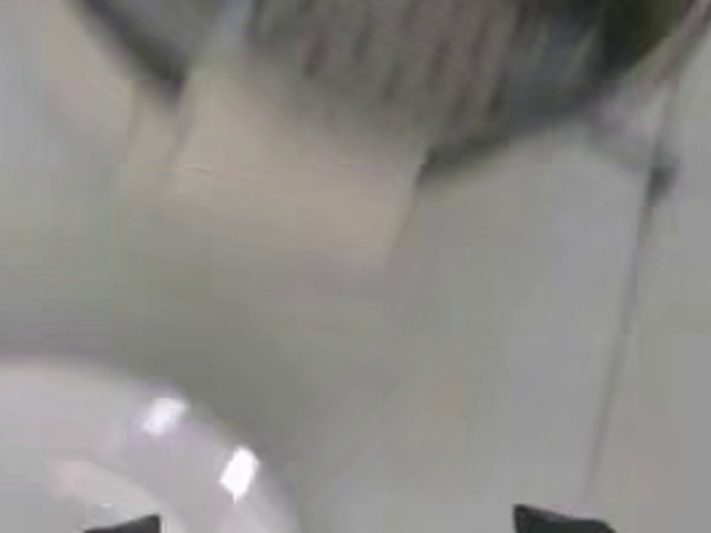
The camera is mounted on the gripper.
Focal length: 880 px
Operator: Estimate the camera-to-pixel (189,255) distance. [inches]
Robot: 18.5 in
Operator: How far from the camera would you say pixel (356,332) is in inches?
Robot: 20.1 in
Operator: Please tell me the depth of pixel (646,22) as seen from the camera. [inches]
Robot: 14.5 in
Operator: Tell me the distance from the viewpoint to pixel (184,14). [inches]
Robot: 12.5 in
